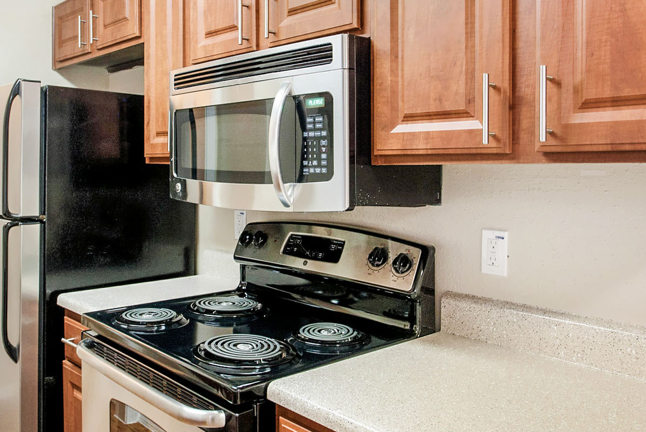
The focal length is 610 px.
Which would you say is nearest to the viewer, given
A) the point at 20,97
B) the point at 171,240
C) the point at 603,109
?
the point at 603,109

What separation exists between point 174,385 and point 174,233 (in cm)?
112

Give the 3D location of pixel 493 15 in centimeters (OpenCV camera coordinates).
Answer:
(34, -40, 123)

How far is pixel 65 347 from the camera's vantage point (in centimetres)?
209

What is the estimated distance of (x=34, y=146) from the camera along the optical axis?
79.7 inches

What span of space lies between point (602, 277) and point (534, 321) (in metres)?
0.19

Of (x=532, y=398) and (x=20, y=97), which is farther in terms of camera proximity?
(x=20, y=97)

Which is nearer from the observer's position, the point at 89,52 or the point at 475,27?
the point at 475,27

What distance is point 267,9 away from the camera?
5.46ft

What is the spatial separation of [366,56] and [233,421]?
2.90 ft

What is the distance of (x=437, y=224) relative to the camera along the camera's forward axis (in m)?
1.78

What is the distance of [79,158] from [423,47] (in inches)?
54.2

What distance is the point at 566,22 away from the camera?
3.74ft

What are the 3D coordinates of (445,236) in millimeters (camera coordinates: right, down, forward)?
(340, 55, 1765)

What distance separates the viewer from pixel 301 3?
1581mm

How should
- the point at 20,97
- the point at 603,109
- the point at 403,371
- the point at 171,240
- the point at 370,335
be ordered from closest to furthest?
the point at 603,109
the point at 403,371
the point at 370,335
the point at 20,97
the point at 171,240

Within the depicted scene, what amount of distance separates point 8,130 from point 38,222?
13.8 inches

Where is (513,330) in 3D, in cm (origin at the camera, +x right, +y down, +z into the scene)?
(47, 28, 160)

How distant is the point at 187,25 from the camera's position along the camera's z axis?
1938 millimetres

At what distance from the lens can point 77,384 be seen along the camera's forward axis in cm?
199

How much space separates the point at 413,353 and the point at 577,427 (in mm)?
461

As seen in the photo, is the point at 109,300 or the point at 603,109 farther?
the point at 109,300

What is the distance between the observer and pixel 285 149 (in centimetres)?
155
